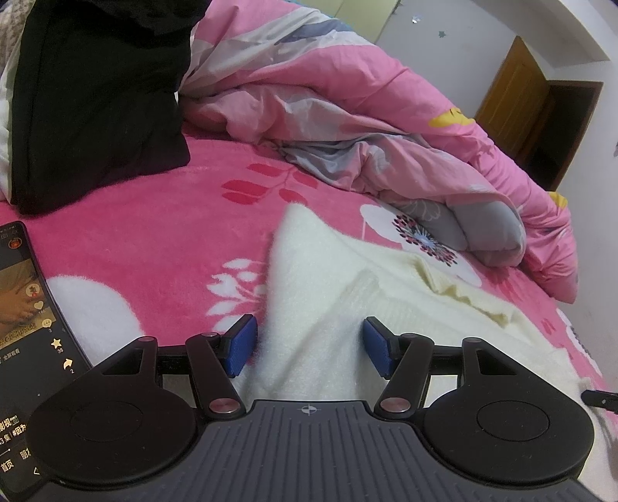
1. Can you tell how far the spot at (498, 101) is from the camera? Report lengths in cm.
Looks like 172.6 cm.
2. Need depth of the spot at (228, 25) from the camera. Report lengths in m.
Roughly 0.319 m.
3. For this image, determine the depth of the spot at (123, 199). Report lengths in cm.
Maybe 20.3 cm.
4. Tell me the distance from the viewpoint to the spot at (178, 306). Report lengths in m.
About 0.148 m from the camera.
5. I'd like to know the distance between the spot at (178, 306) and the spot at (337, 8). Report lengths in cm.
Close to 227.7 cm.
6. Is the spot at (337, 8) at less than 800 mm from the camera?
no
